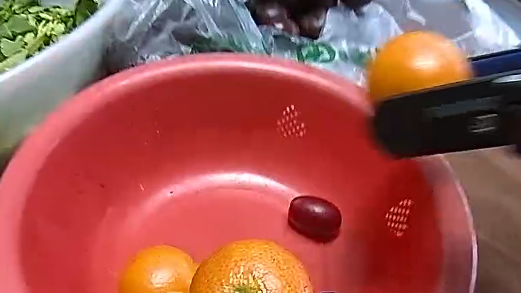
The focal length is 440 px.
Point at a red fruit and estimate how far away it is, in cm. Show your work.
Position in the image: (312, 216)
Opposite edges: (289, 209), (340, 226)
Size in the image = √((340 − 289)² + (226 − 209)²) = 54 px
Real size ≈ 2.7 cm
Distance from the camera = focal length × real size ÷ size in the image = 440 × 2.7 ÷ 54 = 22.0 cm
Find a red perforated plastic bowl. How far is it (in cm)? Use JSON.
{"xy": [194, 156], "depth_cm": 23.7}
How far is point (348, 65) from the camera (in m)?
0.26
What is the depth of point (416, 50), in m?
0.12
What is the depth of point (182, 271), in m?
0.17
